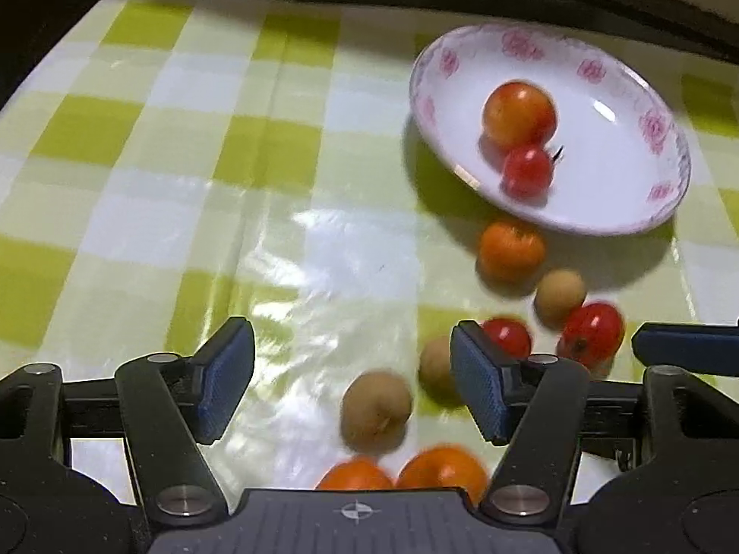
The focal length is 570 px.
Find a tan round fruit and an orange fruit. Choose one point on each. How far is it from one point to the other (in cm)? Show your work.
Tan round fruit: at (558, 294), depth ≈ 26.1 cm
Orange fruit: at (510, 250), depth ≈ 26.8 cm
Difference in the image plane ≈ 3.2 cm
Depth difference = 26.8 − 26.1 = 0.7 cm
Total distance = √(difference in the image plane² + depth difference²) = √(3.2² + 0.7²) = 3.3 cm
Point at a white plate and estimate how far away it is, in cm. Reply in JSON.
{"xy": [648, 161], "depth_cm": 33.3}
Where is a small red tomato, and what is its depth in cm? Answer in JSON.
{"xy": [526, 170], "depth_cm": 29.9}
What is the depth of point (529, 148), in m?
0.302
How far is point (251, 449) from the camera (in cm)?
20.8
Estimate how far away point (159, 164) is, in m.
0.297
